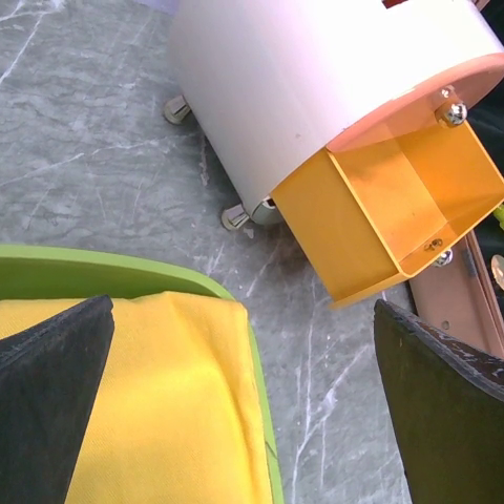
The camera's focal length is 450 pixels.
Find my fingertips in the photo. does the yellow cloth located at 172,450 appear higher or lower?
lower
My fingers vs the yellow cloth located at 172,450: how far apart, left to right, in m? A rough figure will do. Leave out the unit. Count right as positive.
-0.05
